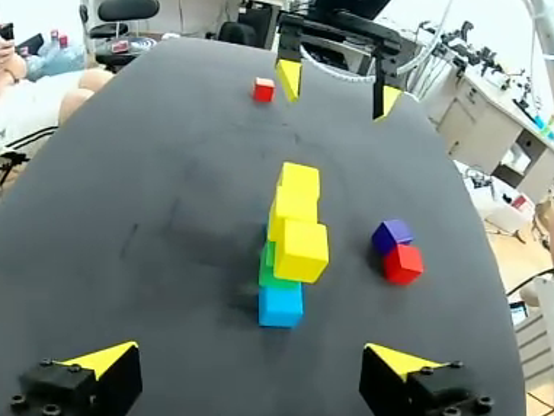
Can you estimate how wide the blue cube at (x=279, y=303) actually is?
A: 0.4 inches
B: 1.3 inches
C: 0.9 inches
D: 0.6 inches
B: 1.3 inches
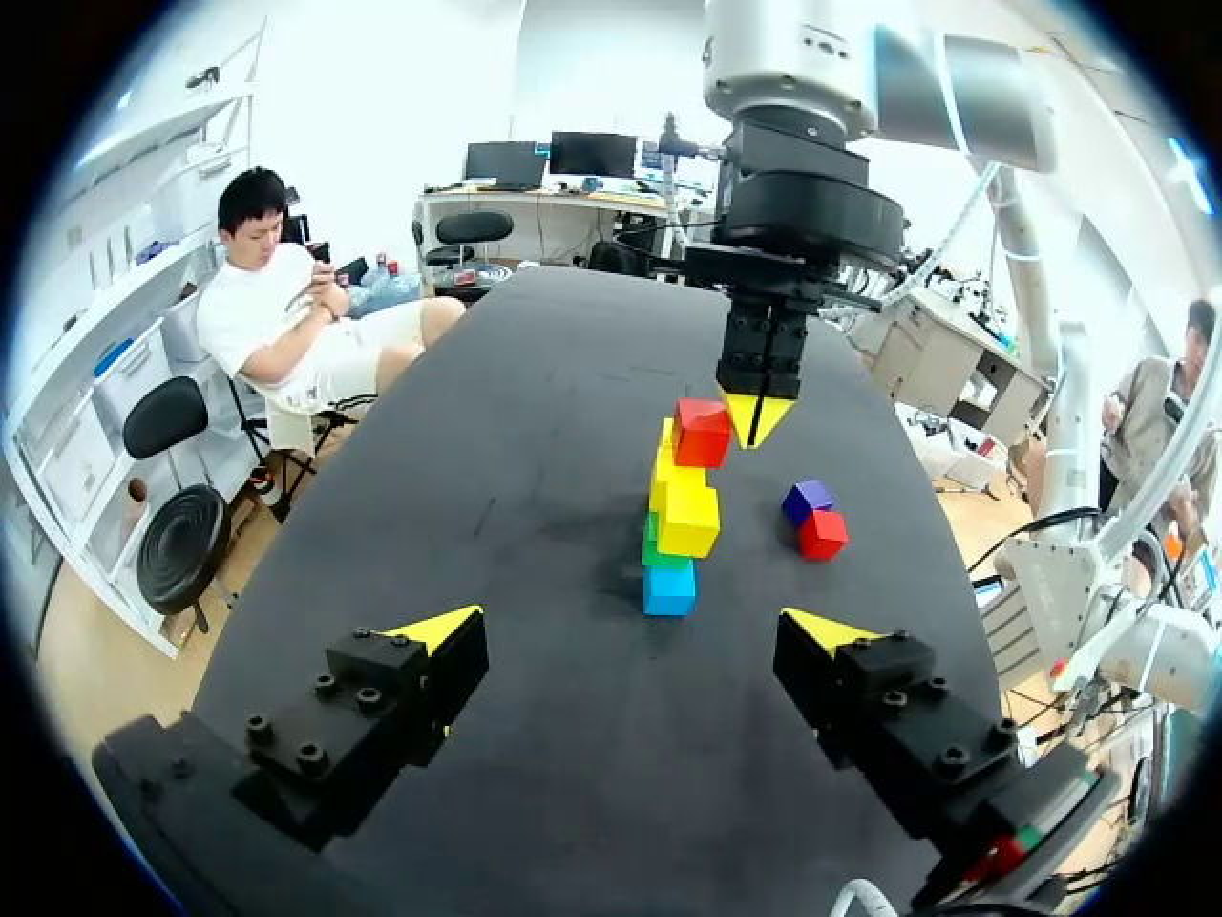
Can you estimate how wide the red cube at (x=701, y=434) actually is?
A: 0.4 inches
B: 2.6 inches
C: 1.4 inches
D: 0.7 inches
C: 1.4 inches
